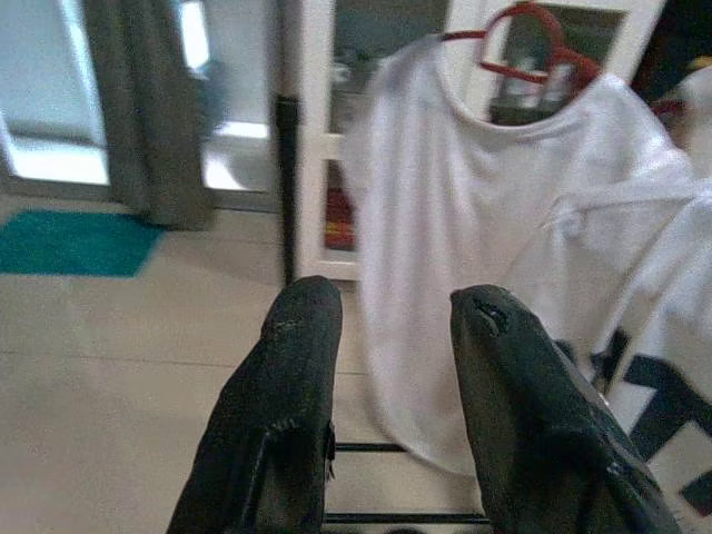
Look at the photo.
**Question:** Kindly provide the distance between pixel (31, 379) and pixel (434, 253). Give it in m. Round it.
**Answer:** Approx. 0.90m.

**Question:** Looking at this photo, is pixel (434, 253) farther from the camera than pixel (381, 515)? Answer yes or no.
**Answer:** No.

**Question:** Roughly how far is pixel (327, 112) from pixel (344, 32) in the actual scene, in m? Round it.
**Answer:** Approx. 0.16m.

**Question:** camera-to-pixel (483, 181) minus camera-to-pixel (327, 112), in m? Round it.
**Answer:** Approx. -0.51m.

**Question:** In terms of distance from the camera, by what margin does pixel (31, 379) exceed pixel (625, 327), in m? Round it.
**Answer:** Approx. 0.54m.

